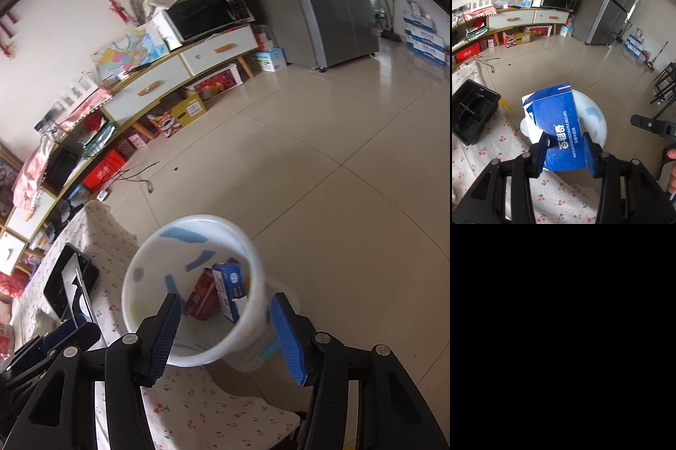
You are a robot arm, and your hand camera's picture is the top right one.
Q1. Which has the lower depth value, the cherry-print cloth seen at (500, 155) or the point at (578, 61)? Reply in plain English.
A1. In this photo, of the cherry-print cloth seen at (500, 155) and the point at (578, 61), the one closer to the camera is the cherry-print cloth seen at (500, 155).

Q2. If I'm looking through this camera, how far away is the blue biscuit box seen at (556, 120) in cm? Reply in plain English.
A2. The camera sees the blue biscuit box seen at (556, 120) at a depth of 11.5 centimeters.

Q3. Between the white bin seen at (593, 117) and the point at (629, 33), how much farther out is the latter in cm? Reply in plain English.
A3. The point at (629, 33) sits deeper in the scene than the white bin seen at (593, 117), by 172.6 centimeters.

Q4. Need depth of the point at (615, 105) from the camera. In cm, please. Reply in plain English.
A4. The scene depth at the point at (615, 105) is 75.4 centimeters.

Q5. The point at (510, 67) vs the point at (568, 43): is the first one nearer the camera?
A5. Yes

Q6. At what distance from the camera does the point at (640, 148) appear in cm? Reply in plain English.
A6. The point at (640, 148) sits 61.8 centimeters from the camera.

Q7. How far from the camera would you say the point at (581, 106) is in cm? Reply in plain English.
A7. The estimated depth of the point at (581, 106) from the camera is 30.2 centimeters.

